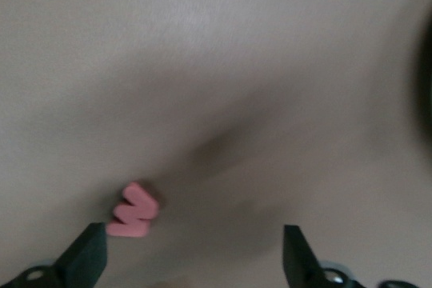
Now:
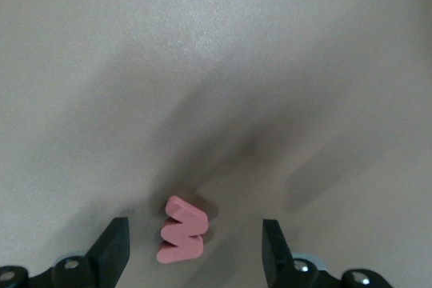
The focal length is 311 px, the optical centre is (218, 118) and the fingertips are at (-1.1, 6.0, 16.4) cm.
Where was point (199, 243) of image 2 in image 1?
[146, 225]
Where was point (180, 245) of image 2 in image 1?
[129, 223]
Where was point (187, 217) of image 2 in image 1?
[140, 201]
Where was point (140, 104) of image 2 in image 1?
[127, 99]
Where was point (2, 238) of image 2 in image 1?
out of view
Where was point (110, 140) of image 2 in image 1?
[92, 123]
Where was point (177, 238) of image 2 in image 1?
[127, 217]
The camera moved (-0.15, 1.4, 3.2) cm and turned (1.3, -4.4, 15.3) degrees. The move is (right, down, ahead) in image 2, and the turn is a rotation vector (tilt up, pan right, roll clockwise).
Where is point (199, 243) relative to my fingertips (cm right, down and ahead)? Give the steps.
Match in image 1: (146, 225)
Lens distortion: small
Without the rotation = (146, 225) rotated by (-1.3, 4.4, -15.3) degrees = (201, 244)
Disparity in x = 201 − 199 = 2 px, too small to triangulate
Depth by eye ≈ 16.6 cm
Right of the camera = (x − centre x) × depth ÷ focal length = (199 − 218) × 16.6 ÷ 311 = -1.0 cm
Down from the camera = (y − centre y) × depth ÷ focal length = (243 − 118) × 16.6 ÷ 311 = 6.7 cm
Offset = (right, down, depth) − fingertips = (-1.0, 6.7, 16.6) − (-1.1, 6.0, 16.4) = (0.1, 0.7, 0.2) cm
Between the fingers? yes
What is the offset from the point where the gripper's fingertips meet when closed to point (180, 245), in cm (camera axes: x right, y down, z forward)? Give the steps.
Match in image 1: (129, 223)
Lens distortion: small
Without the rotation = (129, 223) rotated by (-1.3, 4.4, -15.3) degrees = (185, 246)
Disparity in x = 185 − 180 = 5 px, too small to triangulate
Depth by eye ≈ 16.6 cm
Right of the camera = (x − centre x) × depth ÷ focal length = (180 − 218) × 16.6 ÷ 311 = -2.0 cm
Down from the camera = (y − centre y) × depth ÷ focal length = (245 − 118) × 16.6 ÷ 311 = 6.8 cm
Offset = (right, down, depth) − fingertips = (-2.0, 6.8, 16.6) − (-1.1, 6.0, 16.4) = (-0.9, 0.8, 0.2) cm
Between the fingers? yes
